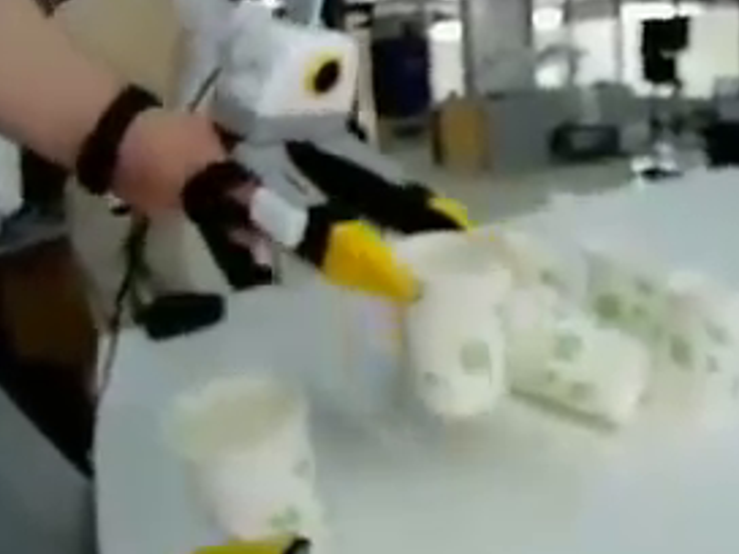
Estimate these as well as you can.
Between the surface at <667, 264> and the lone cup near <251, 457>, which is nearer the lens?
The lone cup near <251, 457>
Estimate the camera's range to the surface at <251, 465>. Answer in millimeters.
Approx. 226 millimeters
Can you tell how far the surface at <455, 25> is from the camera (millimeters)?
Approx. 5288 millimeters
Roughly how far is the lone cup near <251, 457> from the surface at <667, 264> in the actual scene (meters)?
Approx. 0.507 meters
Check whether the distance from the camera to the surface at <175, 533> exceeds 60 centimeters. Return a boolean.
False
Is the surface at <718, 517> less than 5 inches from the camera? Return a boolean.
False
